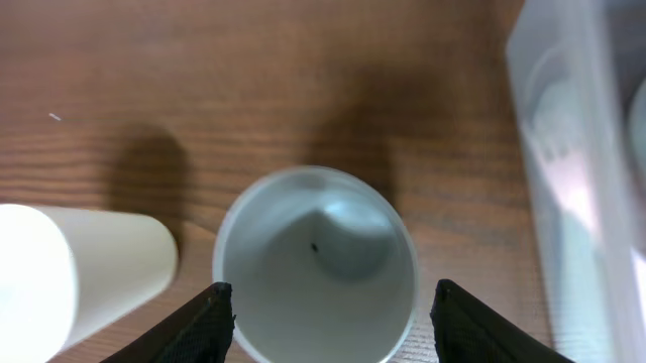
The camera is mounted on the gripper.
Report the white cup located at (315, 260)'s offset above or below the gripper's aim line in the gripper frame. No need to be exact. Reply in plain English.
The gripper's vertical error to the white cup located at (315, 260), expressed in its own frame, is 2 in down.
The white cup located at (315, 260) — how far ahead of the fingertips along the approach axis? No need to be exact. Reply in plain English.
To be level with the white cup located at (315, 260), the gripper must still advance 3 in.
